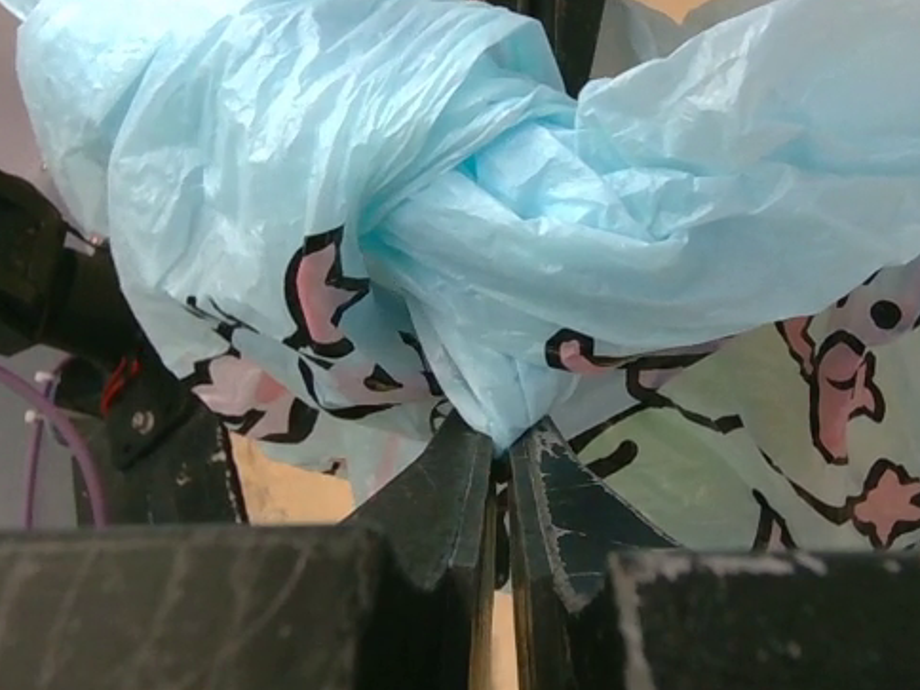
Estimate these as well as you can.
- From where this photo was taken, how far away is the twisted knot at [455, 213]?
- In camera coordinates, the twisted knot at [455, 213] has a depth of 4.2 inches.
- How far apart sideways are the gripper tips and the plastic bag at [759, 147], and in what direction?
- Relative to the jaws, the side-to-side position of the plastic bag at [759, 147] is 1.3 inches to the right.
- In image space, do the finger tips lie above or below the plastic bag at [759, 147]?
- The finger tips appear below the plastic bag at [759, 147] in the image.
